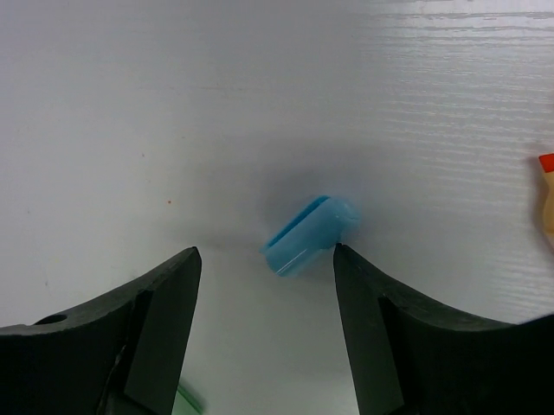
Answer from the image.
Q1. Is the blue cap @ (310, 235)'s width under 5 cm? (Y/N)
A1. Y

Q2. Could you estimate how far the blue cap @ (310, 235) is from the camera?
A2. Somewhere near 145 mm.

